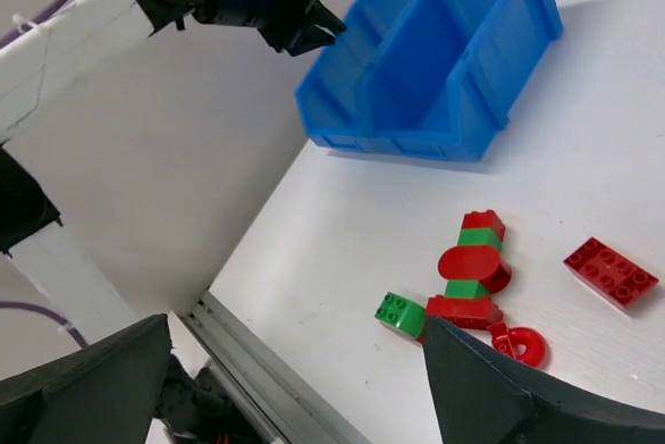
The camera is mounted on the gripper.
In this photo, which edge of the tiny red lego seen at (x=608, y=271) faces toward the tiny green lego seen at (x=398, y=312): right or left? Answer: left
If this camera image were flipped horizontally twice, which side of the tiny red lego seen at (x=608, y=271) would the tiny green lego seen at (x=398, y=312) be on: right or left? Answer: left
